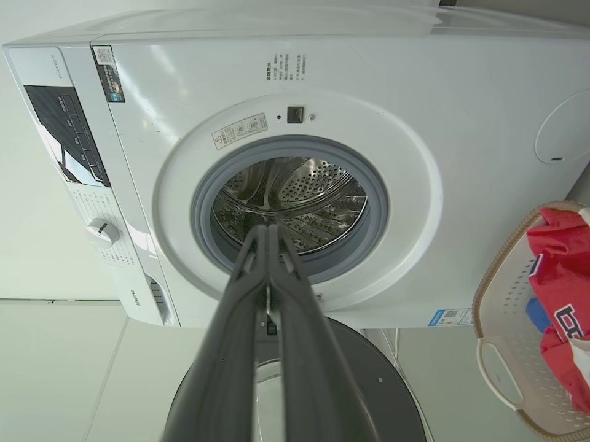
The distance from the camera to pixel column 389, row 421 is 56 cm.
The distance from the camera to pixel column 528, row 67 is 38 cm.
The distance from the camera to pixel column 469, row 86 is 39 cm.
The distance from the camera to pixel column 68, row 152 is 41 cm.
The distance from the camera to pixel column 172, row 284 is 60 cm.
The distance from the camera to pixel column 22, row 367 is 107 cm.
